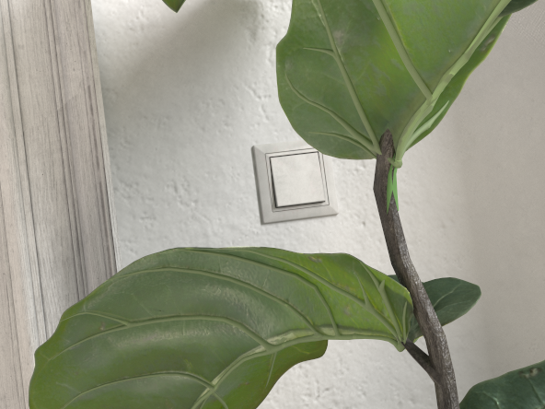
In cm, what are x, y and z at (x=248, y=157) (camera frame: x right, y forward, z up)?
(-3, 83, 5)

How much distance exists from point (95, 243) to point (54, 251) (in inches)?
1.8

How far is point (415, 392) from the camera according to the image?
33.9 inches

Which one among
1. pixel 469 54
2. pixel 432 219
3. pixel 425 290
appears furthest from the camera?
pixel 432 219

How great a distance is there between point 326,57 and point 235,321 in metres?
0.21

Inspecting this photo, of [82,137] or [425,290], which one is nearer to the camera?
[425,290]

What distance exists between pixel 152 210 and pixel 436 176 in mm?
302

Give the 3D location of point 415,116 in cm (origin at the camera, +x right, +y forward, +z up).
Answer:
(8, 45, 5)

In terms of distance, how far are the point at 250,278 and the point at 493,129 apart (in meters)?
0.44

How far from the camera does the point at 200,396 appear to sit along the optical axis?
619 mm

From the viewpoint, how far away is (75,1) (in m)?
0.76

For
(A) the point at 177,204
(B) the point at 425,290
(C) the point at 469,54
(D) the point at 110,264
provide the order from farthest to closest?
(A) the point at 177,204, (D) the point at 110,264, (B) the point at 425,290, (C) the point at 469,54

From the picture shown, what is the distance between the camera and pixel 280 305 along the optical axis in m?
0.55

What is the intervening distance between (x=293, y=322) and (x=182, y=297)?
0.29ft

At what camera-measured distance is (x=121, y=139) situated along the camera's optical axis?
802 millimetres

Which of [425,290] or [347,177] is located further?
[347,177]

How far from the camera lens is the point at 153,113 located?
81cm

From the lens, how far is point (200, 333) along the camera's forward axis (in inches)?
23.7

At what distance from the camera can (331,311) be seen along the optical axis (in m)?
0.52

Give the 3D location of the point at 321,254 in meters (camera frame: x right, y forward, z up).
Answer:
(0.03, 0.49, -0.03)

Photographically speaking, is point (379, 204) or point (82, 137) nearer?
point (379, 204)

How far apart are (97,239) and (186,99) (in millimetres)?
170

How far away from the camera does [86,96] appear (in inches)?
30.0
